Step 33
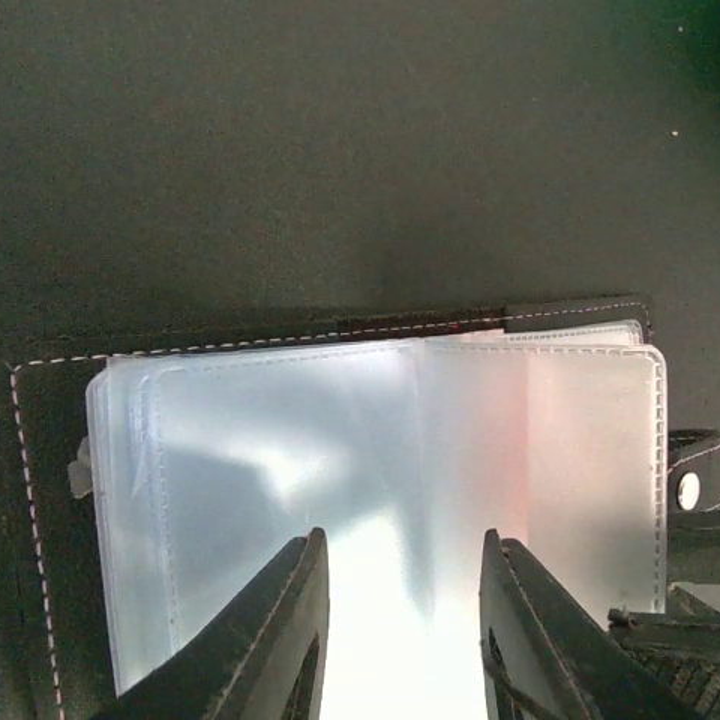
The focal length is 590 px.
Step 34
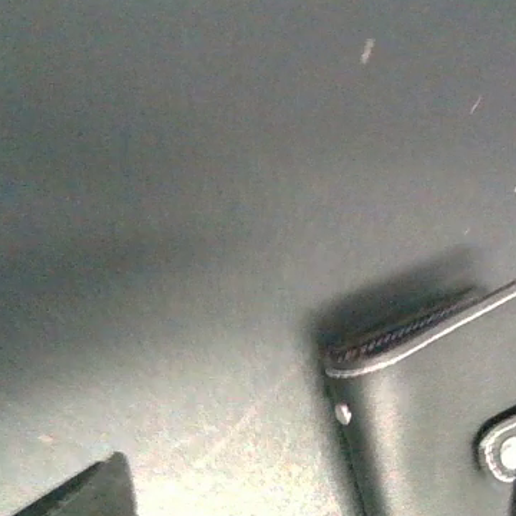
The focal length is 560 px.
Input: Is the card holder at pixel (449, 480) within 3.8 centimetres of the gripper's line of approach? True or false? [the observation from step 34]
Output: False.
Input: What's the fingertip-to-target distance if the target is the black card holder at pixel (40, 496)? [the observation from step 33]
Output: Estimated at 6.0 centimetres.
